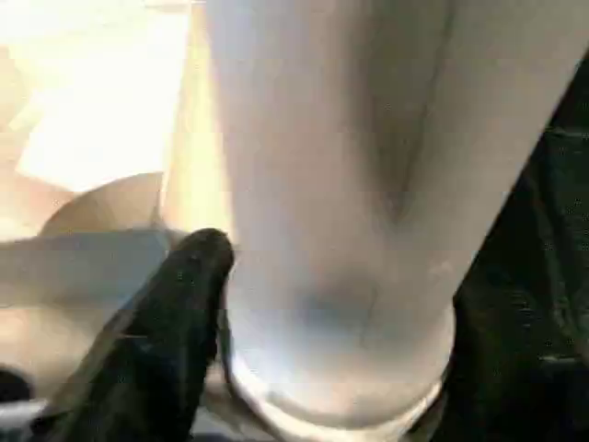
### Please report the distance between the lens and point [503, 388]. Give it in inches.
Around 2.5 in.

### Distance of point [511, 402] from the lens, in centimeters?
Around 6.3 cm.

